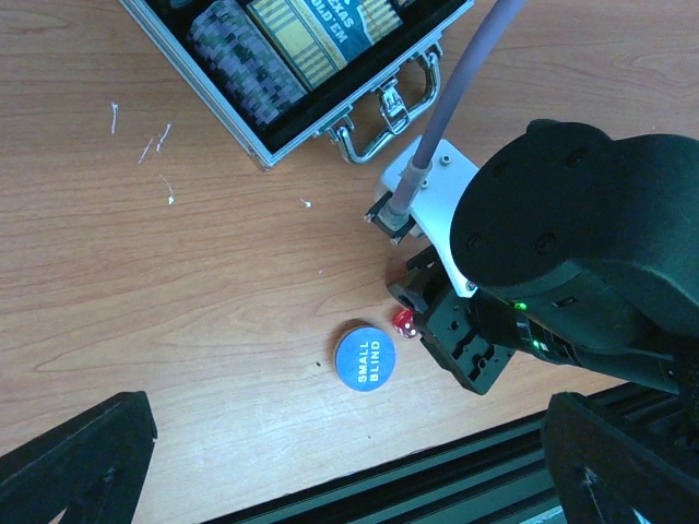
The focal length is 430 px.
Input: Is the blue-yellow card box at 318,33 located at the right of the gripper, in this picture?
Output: no
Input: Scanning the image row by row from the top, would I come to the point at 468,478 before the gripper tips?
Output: no
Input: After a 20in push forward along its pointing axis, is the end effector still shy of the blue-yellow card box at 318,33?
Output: no
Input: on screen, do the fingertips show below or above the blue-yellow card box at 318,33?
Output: below
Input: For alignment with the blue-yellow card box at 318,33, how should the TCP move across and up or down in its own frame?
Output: 0.8in left and 3.6in up
